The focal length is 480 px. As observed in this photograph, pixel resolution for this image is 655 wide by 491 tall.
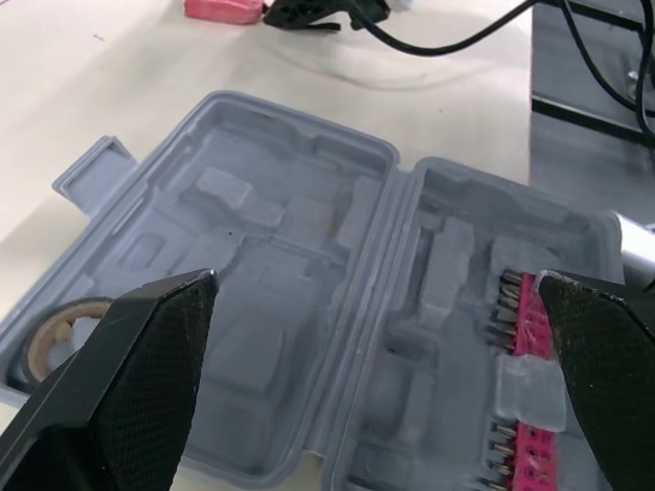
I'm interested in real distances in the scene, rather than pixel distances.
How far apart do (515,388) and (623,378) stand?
0.438ft

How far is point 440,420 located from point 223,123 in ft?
0.671

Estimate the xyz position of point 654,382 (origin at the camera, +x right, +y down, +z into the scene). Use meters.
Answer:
(0.046, 0.019, 0.065)

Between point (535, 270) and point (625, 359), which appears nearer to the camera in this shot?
point (625, 359)

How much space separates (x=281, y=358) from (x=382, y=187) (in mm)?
112

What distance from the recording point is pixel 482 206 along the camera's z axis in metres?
0.267

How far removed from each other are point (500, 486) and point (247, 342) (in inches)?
4.47

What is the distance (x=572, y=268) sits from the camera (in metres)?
0.253

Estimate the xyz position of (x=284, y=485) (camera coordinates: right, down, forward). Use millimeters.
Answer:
(-15, 86, 168)

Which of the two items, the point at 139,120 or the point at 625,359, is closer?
the point at 625,359

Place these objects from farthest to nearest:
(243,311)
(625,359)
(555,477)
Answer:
(243,311) → (555,477) → (625,359)

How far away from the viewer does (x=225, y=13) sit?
1.225 feet

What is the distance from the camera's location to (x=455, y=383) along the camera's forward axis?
201 mm

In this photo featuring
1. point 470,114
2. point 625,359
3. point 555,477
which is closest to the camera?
point 625,359

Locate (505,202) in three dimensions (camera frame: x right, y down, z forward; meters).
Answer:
(0.101, -0.024, 0.267)

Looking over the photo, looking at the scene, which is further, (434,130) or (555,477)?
(434,130)

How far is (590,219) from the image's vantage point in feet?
0.864

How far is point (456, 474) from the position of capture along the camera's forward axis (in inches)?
7.05

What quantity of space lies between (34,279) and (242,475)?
12.9 cm

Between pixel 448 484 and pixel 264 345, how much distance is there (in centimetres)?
9.0

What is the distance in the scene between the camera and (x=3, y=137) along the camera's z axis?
26.4 centimetres

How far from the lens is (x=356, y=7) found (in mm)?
326

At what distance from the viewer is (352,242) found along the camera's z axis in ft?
0.768
